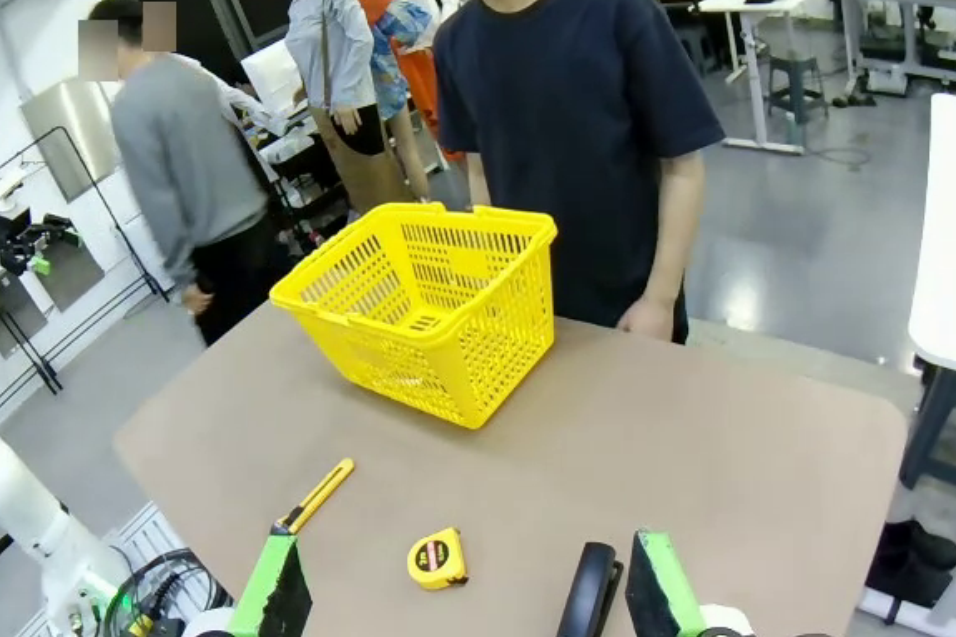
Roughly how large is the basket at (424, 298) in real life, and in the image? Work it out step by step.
Actual span ~ 34.4 cm
Opposite edges: (352, 380), (527, 213)
Span in pixels = sqrt((527 - 352)**2 + (380 - 213)**2) = 242 px
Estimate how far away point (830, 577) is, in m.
0.47
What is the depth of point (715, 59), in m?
4.25
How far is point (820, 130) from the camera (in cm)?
304.0
